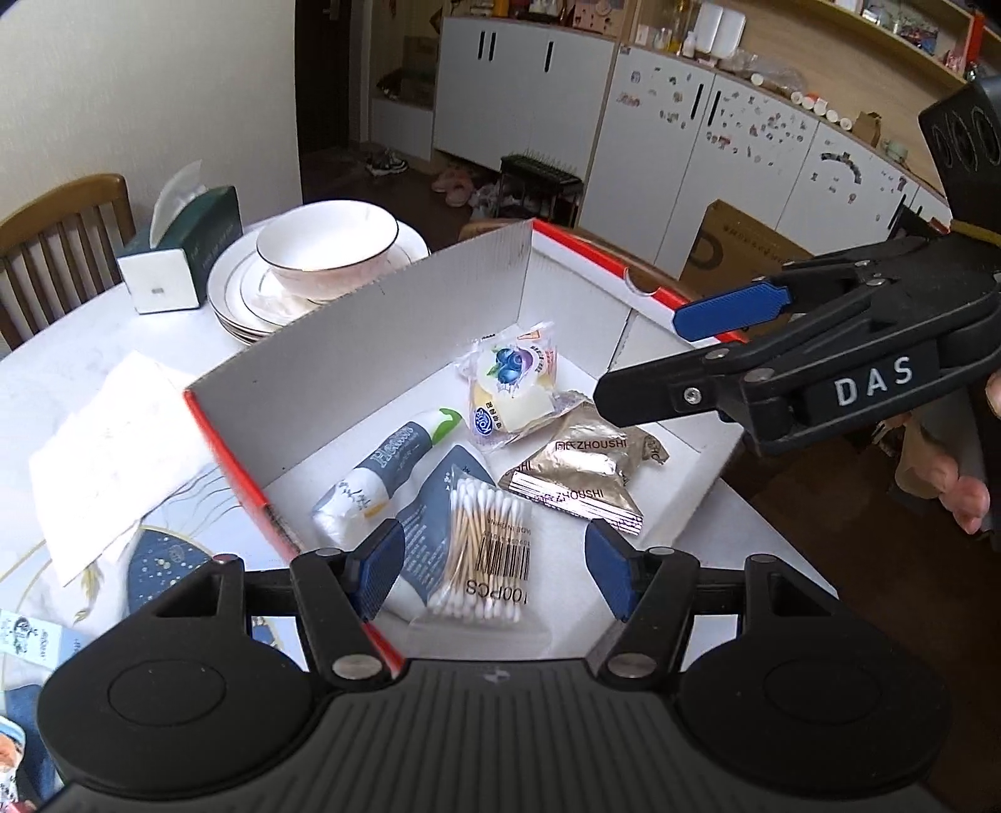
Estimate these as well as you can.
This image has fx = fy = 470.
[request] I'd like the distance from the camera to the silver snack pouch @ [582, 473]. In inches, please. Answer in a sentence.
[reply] Seen from the camera, the silver snack pouch @ [582, 473] lies at a depth of 11.4in.
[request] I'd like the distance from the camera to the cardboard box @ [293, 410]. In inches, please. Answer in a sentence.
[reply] Seen from the camera, the cardboard box @ [293, 410] lies at a depth of 10.5in.
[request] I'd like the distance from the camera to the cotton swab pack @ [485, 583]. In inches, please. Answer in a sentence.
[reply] Seen from the camera, the cotton swab pack @ [485, 583] lies at a depth of 9.1in.
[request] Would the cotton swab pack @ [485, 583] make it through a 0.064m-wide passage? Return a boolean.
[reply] true
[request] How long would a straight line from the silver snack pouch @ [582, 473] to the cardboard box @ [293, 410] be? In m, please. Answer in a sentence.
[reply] In the real scene, the silver snack pouch @ [582, 473] and the cardboard box @ [293, 410] are separated by 0.183m, point to point.
